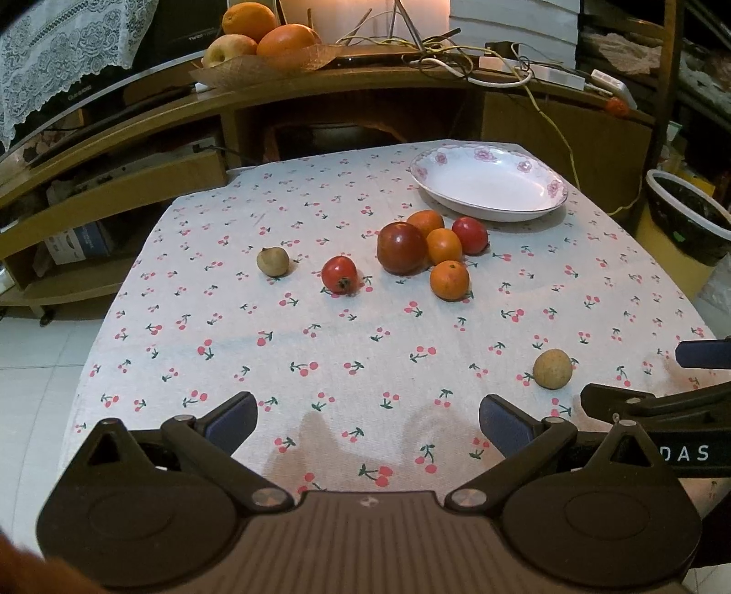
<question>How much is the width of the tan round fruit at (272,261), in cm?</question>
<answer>Just about 2.7 cm.</answer>
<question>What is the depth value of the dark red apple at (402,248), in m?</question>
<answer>That's 0.264 m.</answer>
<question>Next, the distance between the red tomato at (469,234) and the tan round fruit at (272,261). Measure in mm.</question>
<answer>It comes to 171 mm.</answer>
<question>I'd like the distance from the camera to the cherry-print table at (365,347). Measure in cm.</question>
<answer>Around 23.1 cm.</answer>
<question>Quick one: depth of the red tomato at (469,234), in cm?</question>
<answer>I'd say 28.1 cm.</answer>
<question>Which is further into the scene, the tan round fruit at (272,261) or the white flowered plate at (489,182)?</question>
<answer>It's the white flowered plate.</answer>
